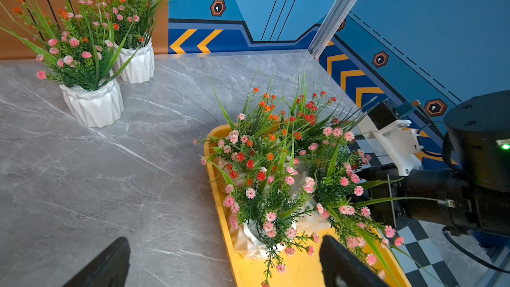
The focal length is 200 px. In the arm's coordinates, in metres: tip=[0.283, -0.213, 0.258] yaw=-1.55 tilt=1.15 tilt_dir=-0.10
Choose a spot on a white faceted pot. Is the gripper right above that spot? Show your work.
White faceted pot: at (96, 107)
Spot straight below the gripper: (181, 281)
Error right in the picture ≈ -0.181 m
Error up in the picture ≈ 0.226 m
Picture right, in the arm's axes = (cos(yaw), sin(yaw)) = (cos(-1.55), sin(-1.55)) = (0.021, -1.000)
Picture up, in the arm's axes = (-sin(yaw), cos(yaw)) = (1.000, 0.021)
Move = error right · picture right + error up · picture up = -0.181 · (0.021, -1.000) + 0.226 · (1.000, 0.021) = (0.222, 0.186) m
Goal = tip + move = (0.283, -0.213) + (0.222, 0.186) = (0.505, -0.027) m
Length of the move = √(0.222² + 0.186²) = 0.290 m
Lined up (within 0.02 m)? 0.290 ≥ 0.02, so no
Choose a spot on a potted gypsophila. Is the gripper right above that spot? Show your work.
Potted gypsophila: at (77, 52)
Spot straight below the gripper: (181, 281)
Error right in the picture ≈ -0.185 m
Error up in the picture ≈ 0.229 m
Picture right, in the arm's axes = (cos(yaw), sin(yaw)) = (cos(-1.55), sin(-1.55)) = (0.021, -1.000)
Picture up, in the arm's axes = (-sin(yaw), cos(yaw)) = (1.000, 0.021)
Move = error right · picture right + error up · picture up = -0.185 · (0.021, -1.000) + 0.229 · (1.000, 0.021) = (0.225, 0.190) m
Goal = tip + move = (0.283, -0.213) + (0.225, 0.190) = (0.508, -0.023) m
Length of the move = √(0.225² + 0.190²) = 0.294 m
Lined up (within 0.02 m)? 0.294 ≥ 0.02, so no
